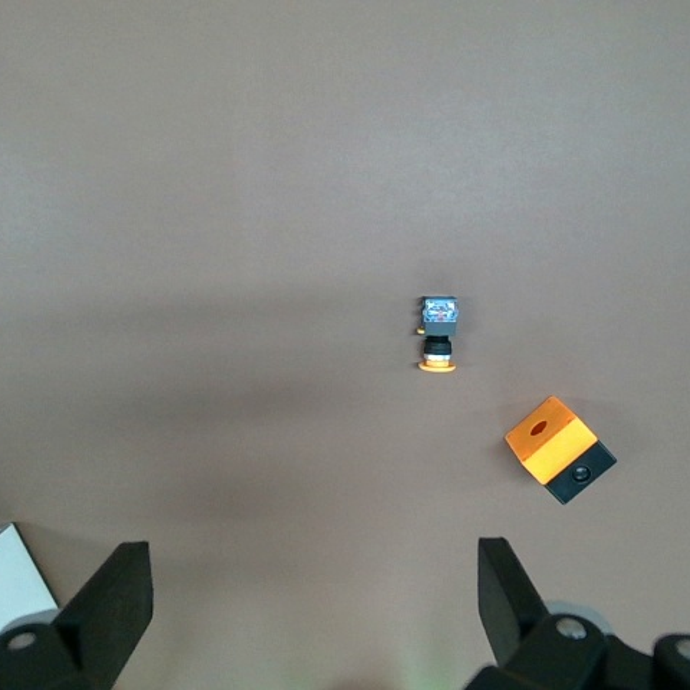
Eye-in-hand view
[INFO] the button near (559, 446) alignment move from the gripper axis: Right: 21.9 centimeters, down: 8.2 centimeters.
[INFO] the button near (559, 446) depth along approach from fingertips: 37.3 centimeters.
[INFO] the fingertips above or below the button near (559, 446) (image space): Below.
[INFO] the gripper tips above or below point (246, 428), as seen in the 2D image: Below.
